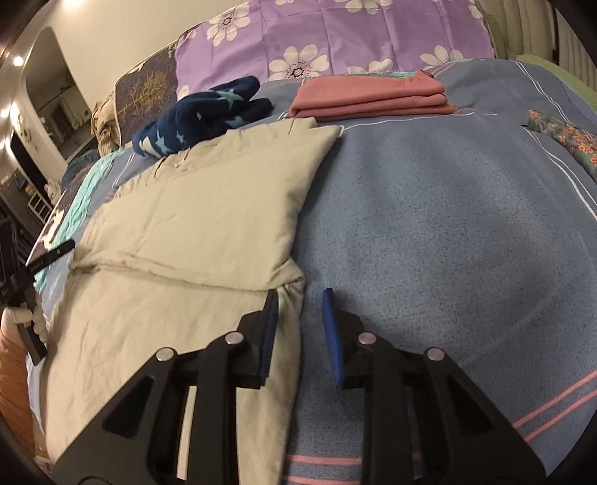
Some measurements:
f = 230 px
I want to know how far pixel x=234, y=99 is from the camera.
About 35.0 cm
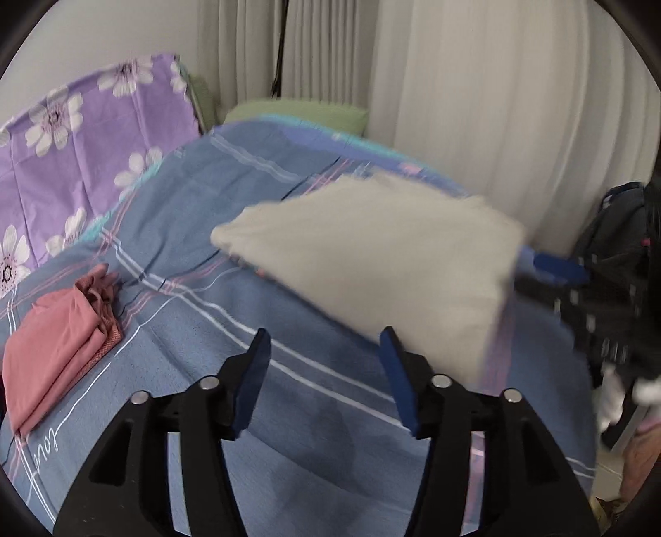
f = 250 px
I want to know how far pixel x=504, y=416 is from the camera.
About 5.2 cm
